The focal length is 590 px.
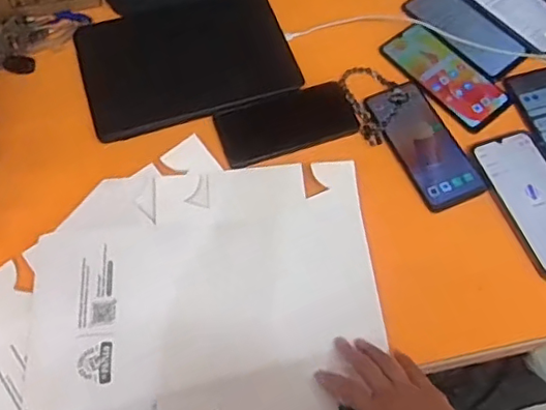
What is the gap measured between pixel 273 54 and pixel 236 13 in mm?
72

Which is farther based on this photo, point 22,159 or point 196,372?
point 22,159

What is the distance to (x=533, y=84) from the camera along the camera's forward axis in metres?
0.73

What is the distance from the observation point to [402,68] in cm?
73.7

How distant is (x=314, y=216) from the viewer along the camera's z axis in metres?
0.65

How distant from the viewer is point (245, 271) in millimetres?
629

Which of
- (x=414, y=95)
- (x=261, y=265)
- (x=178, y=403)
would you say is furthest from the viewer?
(x=414, y=95)

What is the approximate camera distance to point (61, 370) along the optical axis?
1.893 feet

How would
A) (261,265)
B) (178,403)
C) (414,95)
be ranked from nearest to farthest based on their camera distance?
(178,403)
(261,265)
(414,95)

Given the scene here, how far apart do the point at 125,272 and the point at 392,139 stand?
33.7 centimetres

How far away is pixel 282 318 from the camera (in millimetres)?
608

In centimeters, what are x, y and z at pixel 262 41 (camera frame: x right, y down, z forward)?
(-1.4, -21.3, 75.1)

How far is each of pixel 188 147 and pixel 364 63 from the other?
25.1 centimetres

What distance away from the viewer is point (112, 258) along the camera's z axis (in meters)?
0.62

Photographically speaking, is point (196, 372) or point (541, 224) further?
point (541, 224)

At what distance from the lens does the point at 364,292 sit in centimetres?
61.7

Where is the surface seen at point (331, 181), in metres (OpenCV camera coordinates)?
(0.065, -0.027, 0.662)

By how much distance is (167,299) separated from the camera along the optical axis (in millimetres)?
614

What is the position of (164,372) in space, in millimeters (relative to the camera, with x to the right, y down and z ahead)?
(-103, 157, 584)

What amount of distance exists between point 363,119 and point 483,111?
14.6 cm

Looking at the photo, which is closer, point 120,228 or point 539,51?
point 120,228

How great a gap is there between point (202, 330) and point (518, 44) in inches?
21.38

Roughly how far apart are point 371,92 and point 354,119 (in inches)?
1.65
